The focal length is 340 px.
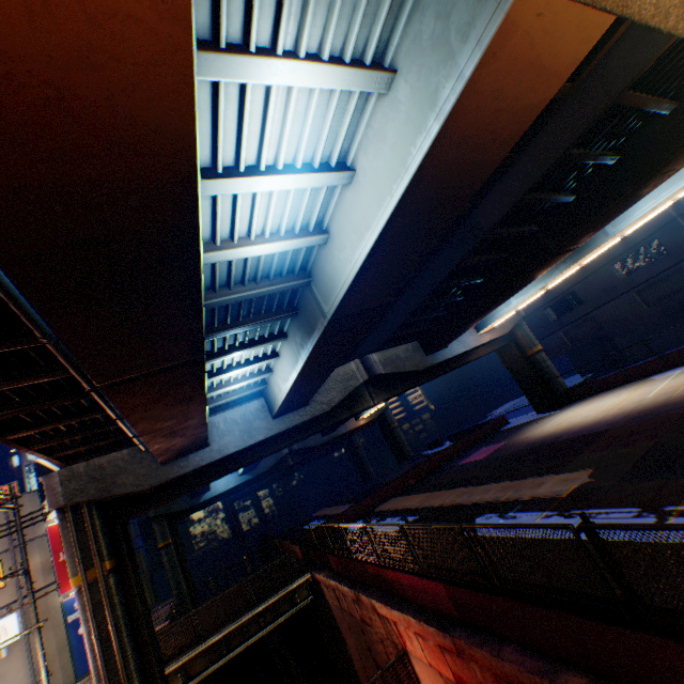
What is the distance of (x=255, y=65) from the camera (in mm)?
4227

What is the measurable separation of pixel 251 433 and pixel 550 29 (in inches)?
682

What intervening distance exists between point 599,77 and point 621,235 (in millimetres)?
11824

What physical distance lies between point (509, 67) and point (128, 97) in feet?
14.9

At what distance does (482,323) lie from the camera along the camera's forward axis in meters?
25.2

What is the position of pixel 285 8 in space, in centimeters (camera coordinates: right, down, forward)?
(-67, -397, 406)

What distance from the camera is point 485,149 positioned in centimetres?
579

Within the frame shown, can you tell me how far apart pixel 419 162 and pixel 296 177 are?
2.16 meters

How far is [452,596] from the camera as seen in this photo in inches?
294

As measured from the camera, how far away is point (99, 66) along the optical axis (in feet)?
8.55

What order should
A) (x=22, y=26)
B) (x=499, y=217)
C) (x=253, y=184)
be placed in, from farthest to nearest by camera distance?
(x=499, y=217) > (x=253, y=184) > (x=22, y=26)

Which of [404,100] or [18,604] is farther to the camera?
[18,604]

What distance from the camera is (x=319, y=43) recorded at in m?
4.69

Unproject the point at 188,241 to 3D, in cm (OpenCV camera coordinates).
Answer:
(-204, -135, 456)

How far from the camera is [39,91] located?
257 cm

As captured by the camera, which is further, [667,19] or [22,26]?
[667,19]

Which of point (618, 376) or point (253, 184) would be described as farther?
point (618, 376)

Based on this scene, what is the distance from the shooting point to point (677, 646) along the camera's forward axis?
3812 millimetres

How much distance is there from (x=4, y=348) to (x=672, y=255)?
3929cm

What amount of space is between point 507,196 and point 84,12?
1273 centimetres

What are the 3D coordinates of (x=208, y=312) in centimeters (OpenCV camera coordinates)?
(-365, -81, 938)

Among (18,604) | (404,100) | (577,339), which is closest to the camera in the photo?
(404,100)

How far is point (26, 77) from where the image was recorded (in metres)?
2.47
